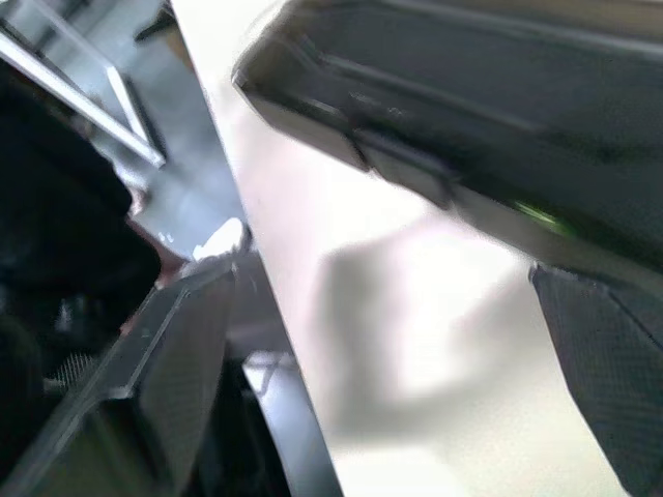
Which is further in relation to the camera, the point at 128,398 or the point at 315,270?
the point at 315,270

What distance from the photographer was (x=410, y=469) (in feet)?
0.39

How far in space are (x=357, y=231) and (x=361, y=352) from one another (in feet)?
0.15

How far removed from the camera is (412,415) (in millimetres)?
125

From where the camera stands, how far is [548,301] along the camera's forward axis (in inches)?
3.58

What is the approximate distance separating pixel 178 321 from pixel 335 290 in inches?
3.51

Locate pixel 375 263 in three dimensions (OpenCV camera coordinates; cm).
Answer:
(1.8, 0.6, 14.9)

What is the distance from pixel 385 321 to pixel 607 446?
0.07 meters

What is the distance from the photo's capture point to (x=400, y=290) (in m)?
0.14

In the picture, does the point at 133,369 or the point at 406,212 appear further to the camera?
the point at 406,212

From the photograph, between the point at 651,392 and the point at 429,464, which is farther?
the point at 429,464

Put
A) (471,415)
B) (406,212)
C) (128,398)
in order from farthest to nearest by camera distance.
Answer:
1. (406,212)
2. (471,415)
3. (128,398)

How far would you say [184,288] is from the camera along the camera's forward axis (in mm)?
76

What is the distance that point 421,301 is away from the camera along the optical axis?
0.14 m

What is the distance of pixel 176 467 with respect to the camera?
6.7cm

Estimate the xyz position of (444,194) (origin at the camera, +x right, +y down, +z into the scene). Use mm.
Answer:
(28, -13, 96)

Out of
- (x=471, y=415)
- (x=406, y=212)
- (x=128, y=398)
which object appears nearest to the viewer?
(x=128, y=398)

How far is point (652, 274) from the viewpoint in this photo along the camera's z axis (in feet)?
0.26

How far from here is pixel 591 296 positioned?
0.08 m

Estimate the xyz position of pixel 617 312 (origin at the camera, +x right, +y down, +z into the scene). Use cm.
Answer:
(5.0, 1.1, 7.0)

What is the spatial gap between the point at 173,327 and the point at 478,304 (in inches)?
3.74

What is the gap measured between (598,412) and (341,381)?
80 millimetres

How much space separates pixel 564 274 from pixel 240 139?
0.540 ft
